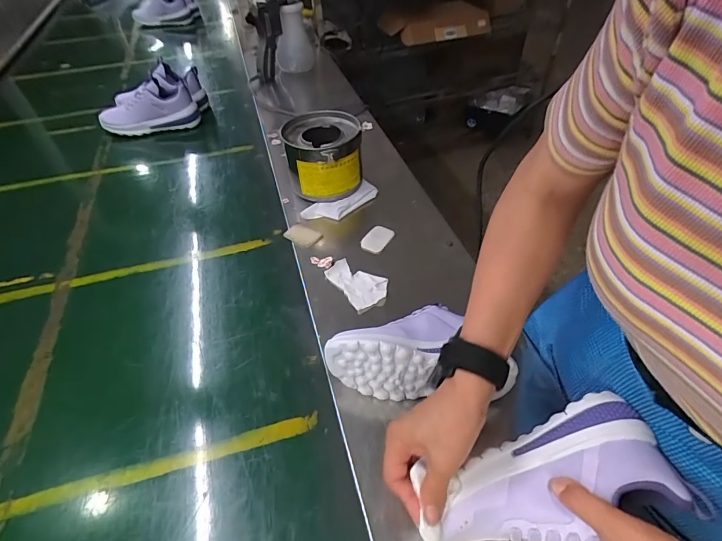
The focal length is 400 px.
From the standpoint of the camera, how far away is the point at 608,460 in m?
0.321

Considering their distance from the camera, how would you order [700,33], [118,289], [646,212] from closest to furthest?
[700,33] → [646,212] → [118,289]

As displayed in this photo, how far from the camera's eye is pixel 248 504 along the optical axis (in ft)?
1.415

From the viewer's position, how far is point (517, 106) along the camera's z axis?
198.9 centimetres

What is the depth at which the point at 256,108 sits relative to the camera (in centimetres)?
103.9

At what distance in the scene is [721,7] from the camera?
0.561 feet

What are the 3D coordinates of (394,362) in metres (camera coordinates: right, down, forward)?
(0.037, 0.100, 0.436)

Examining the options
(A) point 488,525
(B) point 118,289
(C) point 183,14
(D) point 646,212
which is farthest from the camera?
(C) point 183,14

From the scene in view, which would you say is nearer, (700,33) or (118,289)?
(700,33)

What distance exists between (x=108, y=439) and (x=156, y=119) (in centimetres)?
78.9

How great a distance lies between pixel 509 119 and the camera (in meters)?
1.995

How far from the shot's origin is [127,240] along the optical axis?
772 millimetres

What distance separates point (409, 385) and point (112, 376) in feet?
1.310

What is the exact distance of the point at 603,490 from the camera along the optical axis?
308 millimetres

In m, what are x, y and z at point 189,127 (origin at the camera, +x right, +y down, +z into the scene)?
(-0.443, -0.369, 1.043)

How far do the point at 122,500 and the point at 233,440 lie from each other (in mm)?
124

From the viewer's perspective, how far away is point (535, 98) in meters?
2.007

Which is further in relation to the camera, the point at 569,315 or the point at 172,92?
the point at 172,92

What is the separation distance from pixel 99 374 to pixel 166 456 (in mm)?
165

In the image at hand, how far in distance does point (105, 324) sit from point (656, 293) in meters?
0.649

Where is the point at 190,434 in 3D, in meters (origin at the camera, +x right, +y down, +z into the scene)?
(-0.206, 0.198, 0.486)

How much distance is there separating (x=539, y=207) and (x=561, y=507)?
0.780ft
